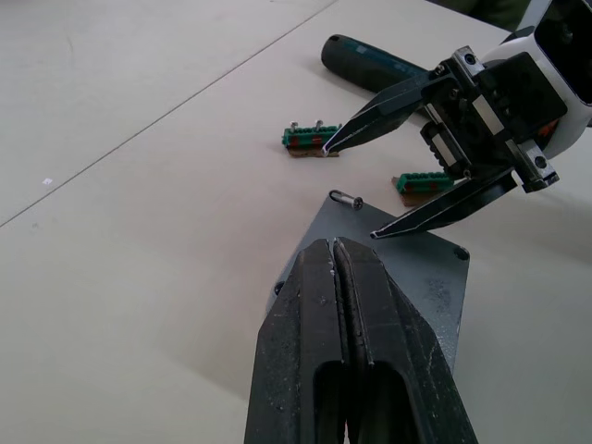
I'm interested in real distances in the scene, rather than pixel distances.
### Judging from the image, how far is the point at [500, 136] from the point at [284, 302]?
Straight line: 15.3 cm.

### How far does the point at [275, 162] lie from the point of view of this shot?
The camera is 26.9 cm from the point at [275, 162].

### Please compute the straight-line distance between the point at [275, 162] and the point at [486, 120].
About 14.4 cm.

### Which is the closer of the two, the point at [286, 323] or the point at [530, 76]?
The point at [286, 323] is closest.

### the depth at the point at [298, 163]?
The camera is 27.2 cm from the point at [298, 163].

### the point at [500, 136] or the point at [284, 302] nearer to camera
The point at [284, 302], it seems.

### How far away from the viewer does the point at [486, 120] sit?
I'd say 17.4 cm.

